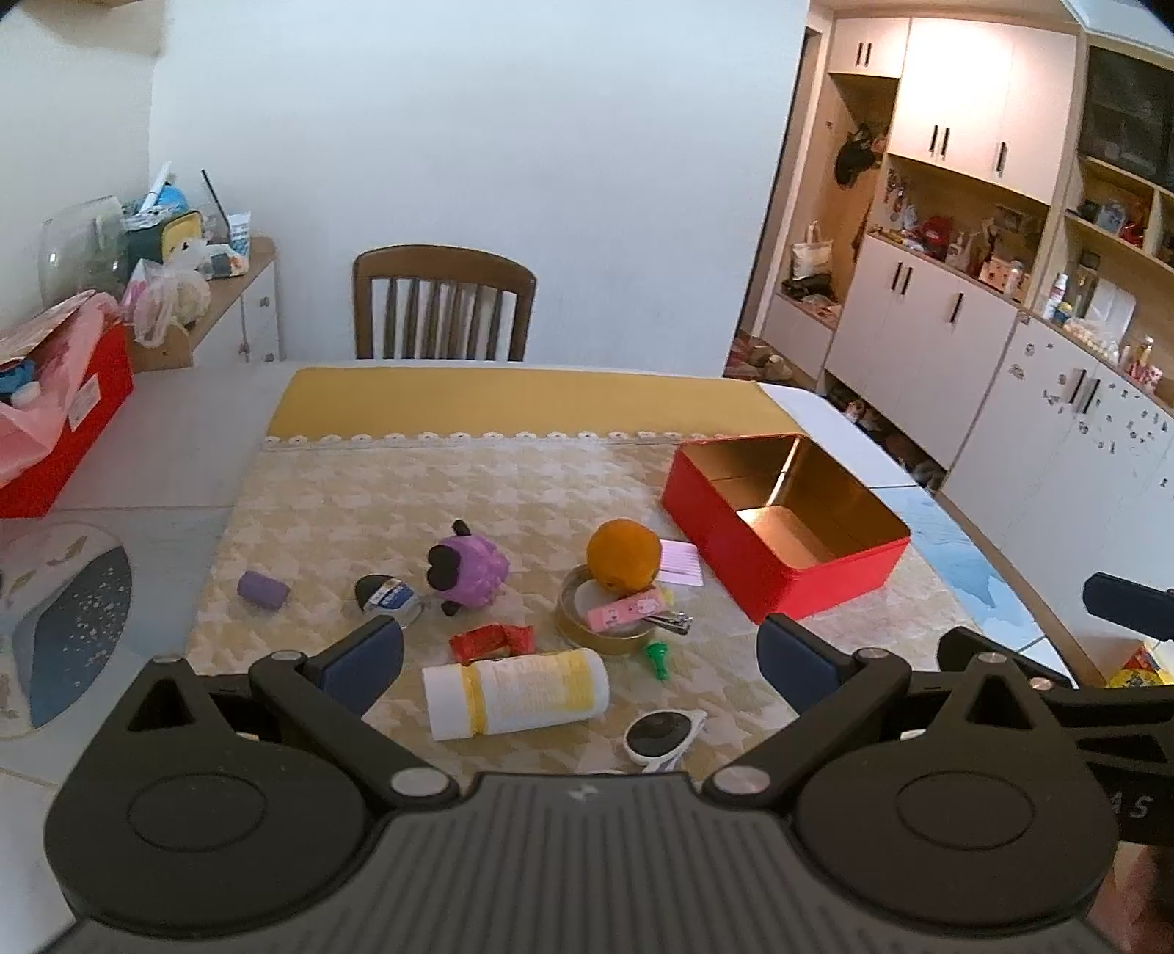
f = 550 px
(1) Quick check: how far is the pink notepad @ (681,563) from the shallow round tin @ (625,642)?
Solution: 0.120 m
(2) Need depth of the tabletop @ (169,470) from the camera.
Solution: 0.448 m
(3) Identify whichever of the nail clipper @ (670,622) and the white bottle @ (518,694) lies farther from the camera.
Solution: The nail clipper
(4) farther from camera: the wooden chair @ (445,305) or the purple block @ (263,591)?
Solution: The wooden chair
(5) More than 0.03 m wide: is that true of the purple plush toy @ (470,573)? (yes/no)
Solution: Yes
